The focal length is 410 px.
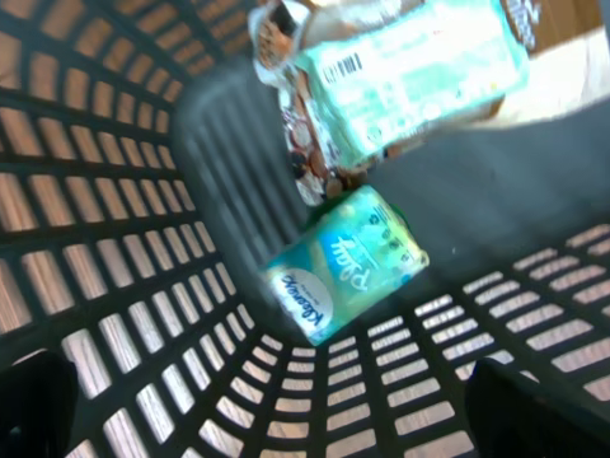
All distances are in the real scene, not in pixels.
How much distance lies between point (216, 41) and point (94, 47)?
92 mm

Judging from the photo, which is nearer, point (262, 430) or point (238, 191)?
point (262, 430)

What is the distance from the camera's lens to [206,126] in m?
0.329

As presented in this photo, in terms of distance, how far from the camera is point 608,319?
196 millimetres

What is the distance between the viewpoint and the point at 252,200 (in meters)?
0.329

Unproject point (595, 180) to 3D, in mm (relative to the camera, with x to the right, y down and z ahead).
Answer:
(201, -34, 305)

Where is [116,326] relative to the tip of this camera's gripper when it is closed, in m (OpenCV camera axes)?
(-0.074, 0.009, 0.081)

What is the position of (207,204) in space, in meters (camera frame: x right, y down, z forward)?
(-0.079, -0.020, 0.328)

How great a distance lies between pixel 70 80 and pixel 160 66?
2.97 inches

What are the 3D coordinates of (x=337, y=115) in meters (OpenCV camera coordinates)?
(0.020, -0.073, 0.268)

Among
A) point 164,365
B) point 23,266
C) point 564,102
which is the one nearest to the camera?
point 23,266

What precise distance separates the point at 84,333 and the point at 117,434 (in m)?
0.040

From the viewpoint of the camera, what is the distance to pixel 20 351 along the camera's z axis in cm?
12.7

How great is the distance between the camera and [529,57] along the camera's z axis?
0.931 ft

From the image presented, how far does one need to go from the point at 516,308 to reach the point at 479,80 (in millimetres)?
135

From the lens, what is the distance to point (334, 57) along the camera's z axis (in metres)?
0.259

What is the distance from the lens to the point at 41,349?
134 millimetres

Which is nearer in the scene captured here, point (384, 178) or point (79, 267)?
point (79, 267)

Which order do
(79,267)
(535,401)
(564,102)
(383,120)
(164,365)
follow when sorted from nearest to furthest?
(535,401)
(79,267)
(164,365)
(383,120)
(564,102)

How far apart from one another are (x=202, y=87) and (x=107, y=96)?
9.3 cm

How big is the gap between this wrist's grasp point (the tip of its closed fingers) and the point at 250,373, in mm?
175

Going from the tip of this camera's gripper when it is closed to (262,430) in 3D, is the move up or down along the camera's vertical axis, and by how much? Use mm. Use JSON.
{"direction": "down", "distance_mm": 71}

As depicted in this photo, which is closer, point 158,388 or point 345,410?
point 158,388

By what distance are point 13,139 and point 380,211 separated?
17.2 centimetres

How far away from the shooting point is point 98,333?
163mm

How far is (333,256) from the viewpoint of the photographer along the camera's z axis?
21.2 cm

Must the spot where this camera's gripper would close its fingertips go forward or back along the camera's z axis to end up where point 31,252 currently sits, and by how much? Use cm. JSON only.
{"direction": "forward", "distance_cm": 5.5}
